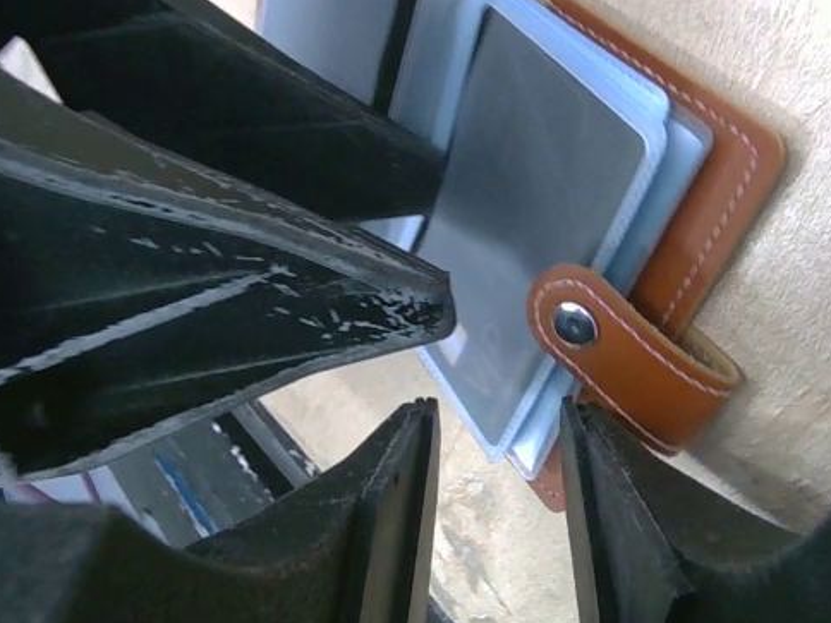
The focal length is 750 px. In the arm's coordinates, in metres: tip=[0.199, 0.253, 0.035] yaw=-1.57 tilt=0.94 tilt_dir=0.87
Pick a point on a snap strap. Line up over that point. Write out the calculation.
Snap strap: at (612, 347)
Spot straight below the gripper: (550, 366)
Gap right in the image ~ 0.021 m
Gap up in the image ~ 0.012 m
Image right, in the arm's axes = (cos(yaw), sin(yaw)) = (cos(-1.57), sin(-1.57)) = (0.001, -1.000)
Image up, in the arm's axes = (-sin(yaw), cos(yaw)) = (1.000, 0.001)
Move = gap right * image right + gap up * image up = 0.021 * (0.001, -1.000) + 0.012 * (1.000, 0.001) = (0.012, -0.021) m
New position = tip + move = (0.199, 0.253) + (0.012, -0.021) = (0.211, 0.232) m
Distance to move = sqrt(0.012**2 + (-0.021)**2) = 0.024 m
Lined up already (within 0.02 m)? 0.024 >= 0.02, so no
